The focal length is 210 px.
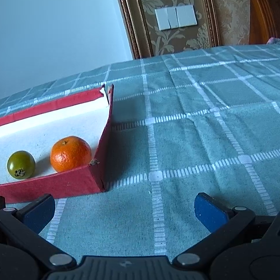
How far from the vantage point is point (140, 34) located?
0.770 m

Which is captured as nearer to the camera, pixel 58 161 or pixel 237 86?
pixel 58 161

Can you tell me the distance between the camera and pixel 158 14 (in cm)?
75.2

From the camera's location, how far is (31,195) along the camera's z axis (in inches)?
7.55

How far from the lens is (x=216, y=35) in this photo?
2.814ft

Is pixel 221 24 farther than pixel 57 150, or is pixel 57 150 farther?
pixel 221 24

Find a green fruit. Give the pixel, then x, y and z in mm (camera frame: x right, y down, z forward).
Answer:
(21, 165), at (-133, 28, 218)

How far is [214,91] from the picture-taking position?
332mm

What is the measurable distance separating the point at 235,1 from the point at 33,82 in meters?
1.029

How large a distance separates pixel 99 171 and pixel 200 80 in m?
0.279

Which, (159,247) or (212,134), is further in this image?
(212,134)

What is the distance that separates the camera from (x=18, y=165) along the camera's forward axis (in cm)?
21.7

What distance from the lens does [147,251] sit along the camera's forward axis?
0.138 m

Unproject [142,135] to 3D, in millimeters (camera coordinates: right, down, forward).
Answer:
(4, -5, 264)

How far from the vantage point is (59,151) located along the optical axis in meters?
0.207

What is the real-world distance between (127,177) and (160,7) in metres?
0.779

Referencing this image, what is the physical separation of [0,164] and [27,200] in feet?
0.390

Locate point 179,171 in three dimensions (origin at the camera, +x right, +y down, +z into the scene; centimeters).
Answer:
(3.7, 2.9, 19.9)
